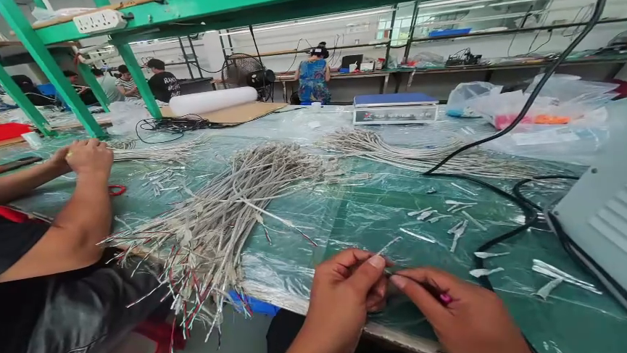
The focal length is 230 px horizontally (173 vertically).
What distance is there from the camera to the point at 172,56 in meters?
3.33

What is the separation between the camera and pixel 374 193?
20.42 inches

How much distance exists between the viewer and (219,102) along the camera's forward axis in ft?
3.91

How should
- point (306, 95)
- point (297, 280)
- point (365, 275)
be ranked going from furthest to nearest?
point (306, 95) → point (297, 280) → point (365, 275)

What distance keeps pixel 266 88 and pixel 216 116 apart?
26.33 inches

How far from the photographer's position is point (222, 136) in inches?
33.80

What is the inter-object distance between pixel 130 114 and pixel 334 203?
1.15m

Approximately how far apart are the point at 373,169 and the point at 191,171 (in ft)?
1.59

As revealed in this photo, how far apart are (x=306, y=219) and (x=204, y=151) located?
20.00 inches

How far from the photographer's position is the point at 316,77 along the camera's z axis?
2.47m

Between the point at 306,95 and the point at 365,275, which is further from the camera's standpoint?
the point at 306,95

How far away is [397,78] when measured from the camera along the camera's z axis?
10.838 feet

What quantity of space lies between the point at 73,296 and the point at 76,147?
0.41 meters

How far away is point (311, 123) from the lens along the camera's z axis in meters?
0.96

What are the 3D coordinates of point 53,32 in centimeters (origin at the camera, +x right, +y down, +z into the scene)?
(-80.3, -59.6, 52.5)

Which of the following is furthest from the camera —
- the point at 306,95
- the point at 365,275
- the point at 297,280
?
the point at 306,95

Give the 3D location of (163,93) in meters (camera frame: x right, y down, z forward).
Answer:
(-2.170, -1.606, 2.868)

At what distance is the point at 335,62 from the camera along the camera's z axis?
9.518 ft

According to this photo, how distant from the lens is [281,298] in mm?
304

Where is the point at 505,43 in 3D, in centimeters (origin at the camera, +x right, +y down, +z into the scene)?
(197.6, -187.2, 269.5)

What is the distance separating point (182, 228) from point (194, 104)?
3.565 ft
